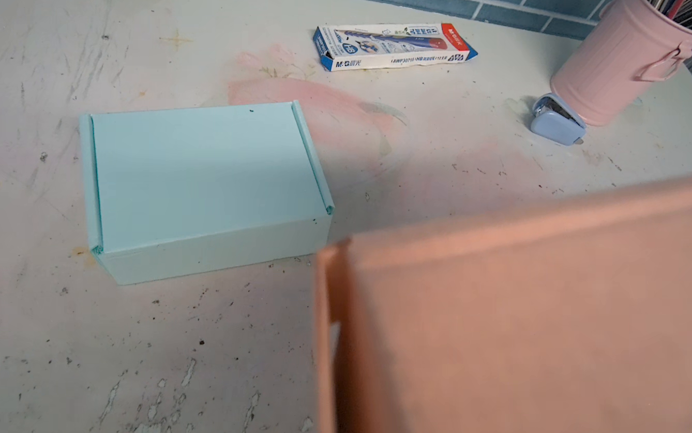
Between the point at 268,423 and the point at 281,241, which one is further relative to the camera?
the point at 281,241

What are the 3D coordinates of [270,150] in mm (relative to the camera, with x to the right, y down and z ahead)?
(-58, -44, 266)

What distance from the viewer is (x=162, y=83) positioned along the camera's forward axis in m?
0.328

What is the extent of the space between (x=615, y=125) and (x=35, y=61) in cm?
65.0

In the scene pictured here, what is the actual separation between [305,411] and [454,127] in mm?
314

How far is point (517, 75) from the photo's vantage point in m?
0.485

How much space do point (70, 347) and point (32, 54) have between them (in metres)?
0.252

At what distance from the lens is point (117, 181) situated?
0.730 feet

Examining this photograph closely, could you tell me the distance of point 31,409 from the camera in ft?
0.604

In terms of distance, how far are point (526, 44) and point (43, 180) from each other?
0.589 metres

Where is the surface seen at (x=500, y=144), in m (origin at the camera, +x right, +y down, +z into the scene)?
(0.172, -0.072, 0.407)

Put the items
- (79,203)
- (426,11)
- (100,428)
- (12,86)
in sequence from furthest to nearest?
(426,11) → (12,86) → (79,203) → (100,428)

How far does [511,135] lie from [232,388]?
1.263 feet

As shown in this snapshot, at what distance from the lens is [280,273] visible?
26.4cm

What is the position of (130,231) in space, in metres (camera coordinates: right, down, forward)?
(-0.132, 0.009, 0.208)

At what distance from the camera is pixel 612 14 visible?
16.60 inches

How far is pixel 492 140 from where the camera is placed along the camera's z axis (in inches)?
16.06

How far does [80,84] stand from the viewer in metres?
0.306

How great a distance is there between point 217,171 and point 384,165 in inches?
6.44

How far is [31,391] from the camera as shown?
0.188 meters

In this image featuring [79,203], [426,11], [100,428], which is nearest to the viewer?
[100,428]

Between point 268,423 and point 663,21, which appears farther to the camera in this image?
point 663,21
